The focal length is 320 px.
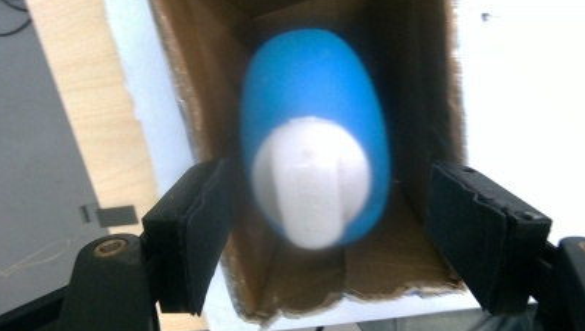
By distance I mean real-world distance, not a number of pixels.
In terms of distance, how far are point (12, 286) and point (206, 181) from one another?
1578 mm

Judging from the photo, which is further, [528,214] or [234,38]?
[234,38]

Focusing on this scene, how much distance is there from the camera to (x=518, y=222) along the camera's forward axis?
63 millimetres

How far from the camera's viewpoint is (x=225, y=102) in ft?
0.498

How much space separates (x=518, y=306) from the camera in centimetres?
7.0

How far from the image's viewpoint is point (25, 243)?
114.9cm

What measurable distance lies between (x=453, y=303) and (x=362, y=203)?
256mm

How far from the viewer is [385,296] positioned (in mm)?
125

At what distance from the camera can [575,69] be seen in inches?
9.53

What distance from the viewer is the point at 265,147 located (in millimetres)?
101

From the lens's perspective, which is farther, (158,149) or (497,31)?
(158,149)

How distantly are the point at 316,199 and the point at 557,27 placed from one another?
0.860ft

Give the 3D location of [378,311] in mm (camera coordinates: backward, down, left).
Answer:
(-307, 142, -84)

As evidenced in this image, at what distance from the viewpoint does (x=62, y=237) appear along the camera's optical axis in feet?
3.698

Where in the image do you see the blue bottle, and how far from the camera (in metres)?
(318, 140), 0.097 metres

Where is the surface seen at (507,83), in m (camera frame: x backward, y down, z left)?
(-0.250, -0.066, -0.172)

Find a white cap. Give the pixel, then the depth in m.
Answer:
[310, 181], 0.100 m

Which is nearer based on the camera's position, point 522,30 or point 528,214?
point 528,214

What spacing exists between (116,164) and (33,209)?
3.532ft
